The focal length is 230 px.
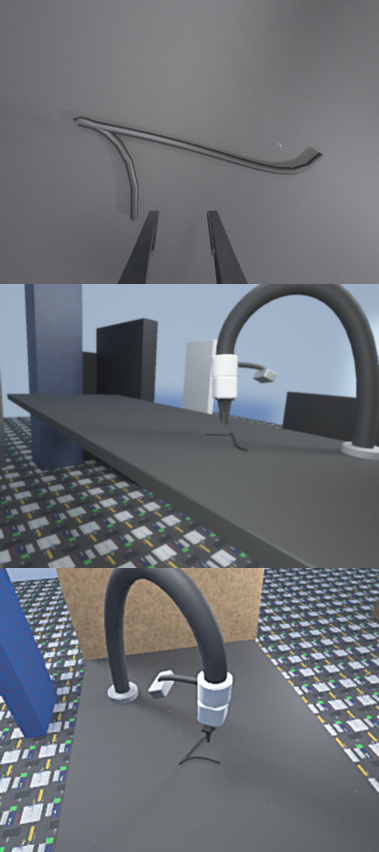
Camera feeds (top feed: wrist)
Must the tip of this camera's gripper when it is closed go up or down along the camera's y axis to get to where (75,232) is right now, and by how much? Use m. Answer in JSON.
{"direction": "down", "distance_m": 0.032}

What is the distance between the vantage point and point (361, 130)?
0.610 ft

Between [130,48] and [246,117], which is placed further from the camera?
[246,117]

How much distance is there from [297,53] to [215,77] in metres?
0.059

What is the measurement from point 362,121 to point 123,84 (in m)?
0.188

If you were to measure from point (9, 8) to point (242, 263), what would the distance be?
0.277 m

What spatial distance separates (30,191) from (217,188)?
15.0 centimetres

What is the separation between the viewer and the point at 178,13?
141 mm

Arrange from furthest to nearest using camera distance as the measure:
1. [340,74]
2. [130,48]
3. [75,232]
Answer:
[75,232] > [340,74] > [130,48]

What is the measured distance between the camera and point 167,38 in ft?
0.478

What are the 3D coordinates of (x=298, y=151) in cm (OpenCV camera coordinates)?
(9.0, 0.8, 18.8)

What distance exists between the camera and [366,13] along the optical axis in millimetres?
152

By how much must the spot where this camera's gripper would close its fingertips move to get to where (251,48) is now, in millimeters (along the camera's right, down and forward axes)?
(46, -110, 4)

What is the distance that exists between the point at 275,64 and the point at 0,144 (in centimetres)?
20.2

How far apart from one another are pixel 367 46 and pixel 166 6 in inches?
5.59

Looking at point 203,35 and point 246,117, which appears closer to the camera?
point 203,35

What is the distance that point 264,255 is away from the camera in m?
0.231

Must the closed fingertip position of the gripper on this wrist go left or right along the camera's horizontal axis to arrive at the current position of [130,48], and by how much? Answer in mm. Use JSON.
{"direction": "left", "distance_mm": 34}

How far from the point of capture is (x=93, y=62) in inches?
5.78

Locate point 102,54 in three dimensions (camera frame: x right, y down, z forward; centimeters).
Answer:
(-5.6, -5.6, 14.6)

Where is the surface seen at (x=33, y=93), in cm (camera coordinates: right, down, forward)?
(-10.4, -3.2, 15.1)

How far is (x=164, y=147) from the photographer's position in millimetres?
174

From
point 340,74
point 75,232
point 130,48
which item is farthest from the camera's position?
point 75,232

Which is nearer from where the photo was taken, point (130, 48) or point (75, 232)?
point (130, 48)

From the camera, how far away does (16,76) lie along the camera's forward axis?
146 millimetres

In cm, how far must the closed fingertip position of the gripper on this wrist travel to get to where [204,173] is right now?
4.6

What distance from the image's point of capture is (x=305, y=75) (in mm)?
164
